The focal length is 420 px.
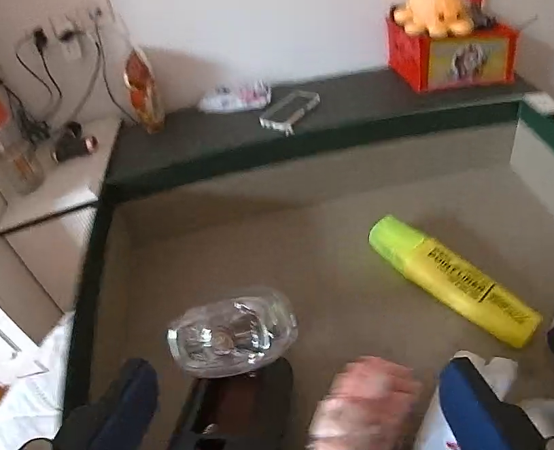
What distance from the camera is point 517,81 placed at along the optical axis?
3.296ft

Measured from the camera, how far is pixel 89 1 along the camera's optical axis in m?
0.888

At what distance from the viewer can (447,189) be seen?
0.259 meters

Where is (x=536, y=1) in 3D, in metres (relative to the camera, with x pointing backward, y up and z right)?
(-1.039, 0.753, 0.838)

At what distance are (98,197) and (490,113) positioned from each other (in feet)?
0.808

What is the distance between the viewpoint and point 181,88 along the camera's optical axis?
1.102 meters

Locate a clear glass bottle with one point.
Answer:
[233,336]

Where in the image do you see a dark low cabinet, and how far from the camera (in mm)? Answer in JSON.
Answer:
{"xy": [338, 102], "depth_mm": 1012}

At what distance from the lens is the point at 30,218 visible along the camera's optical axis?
2.754ft

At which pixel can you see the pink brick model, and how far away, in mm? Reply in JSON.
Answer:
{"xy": [362, 428], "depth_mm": 121}

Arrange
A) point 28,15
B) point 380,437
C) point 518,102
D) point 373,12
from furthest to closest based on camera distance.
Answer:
point 373,12 > point 28,15 > point 518,102 > point 380,437

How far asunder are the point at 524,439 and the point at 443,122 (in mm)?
211

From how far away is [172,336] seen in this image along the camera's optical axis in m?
0.145

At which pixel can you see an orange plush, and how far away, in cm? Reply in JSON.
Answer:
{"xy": [436, 10], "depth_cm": 87.3}

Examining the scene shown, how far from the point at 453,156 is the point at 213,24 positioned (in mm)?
930

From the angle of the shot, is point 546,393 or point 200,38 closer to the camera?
point 546,393

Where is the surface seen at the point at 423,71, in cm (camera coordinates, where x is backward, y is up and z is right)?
(-96.3, 39.1, 36.3)

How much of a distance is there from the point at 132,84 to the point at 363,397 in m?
0.991

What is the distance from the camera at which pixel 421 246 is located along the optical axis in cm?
20.7

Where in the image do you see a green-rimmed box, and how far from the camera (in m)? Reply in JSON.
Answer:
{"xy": [304, 146], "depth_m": 0.241}

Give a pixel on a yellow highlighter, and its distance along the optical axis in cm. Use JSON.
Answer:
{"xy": [454, 282], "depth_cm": 19.0}

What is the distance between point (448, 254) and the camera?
0.662 ft

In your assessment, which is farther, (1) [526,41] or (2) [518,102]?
(1) [526,41]
